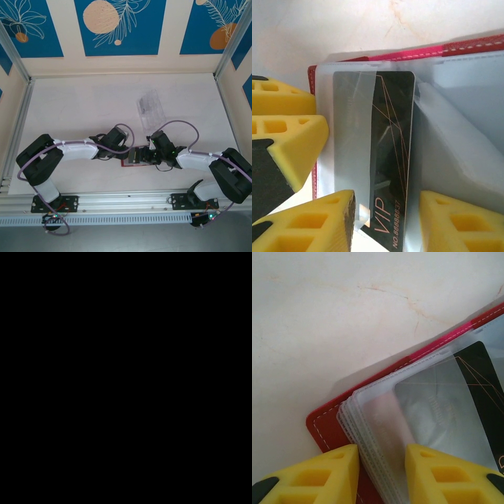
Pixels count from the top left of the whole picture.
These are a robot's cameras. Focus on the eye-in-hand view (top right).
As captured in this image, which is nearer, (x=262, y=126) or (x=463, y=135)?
(x=463, y=135)

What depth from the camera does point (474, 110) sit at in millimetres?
76

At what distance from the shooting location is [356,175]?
0.114m

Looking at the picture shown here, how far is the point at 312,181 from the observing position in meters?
0.167

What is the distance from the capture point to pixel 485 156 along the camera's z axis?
0.072 meters

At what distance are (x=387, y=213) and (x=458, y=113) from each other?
2.24 inches

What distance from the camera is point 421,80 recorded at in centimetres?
8.9

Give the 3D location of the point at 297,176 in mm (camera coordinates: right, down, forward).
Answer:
(-40, 25, 104)

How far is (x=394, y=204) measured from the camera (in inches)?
3.70

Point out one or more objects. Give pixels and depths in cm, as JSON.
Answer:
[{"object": "black credit card", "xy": [391, 158], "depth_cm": 9.2}, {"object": "card holder", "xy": [480, 45], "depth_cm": 7.1}]

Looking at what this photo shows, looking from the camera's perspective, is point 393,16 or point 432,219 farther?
point 393,16

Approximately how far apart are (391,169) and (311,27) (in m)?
0.112

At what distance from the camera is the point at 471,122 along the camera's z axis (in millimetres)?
77

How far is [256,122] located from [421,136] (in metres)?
0.078

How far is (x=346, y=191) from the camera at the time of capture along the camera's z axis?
0.088 meters

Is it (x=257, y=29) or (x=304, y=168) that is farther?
(x=257, y=29)

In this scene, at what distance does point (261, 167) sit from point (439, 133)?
77 mm

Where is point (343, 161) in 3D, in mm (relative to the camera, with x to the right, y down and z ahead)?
(-20, 21, 122)
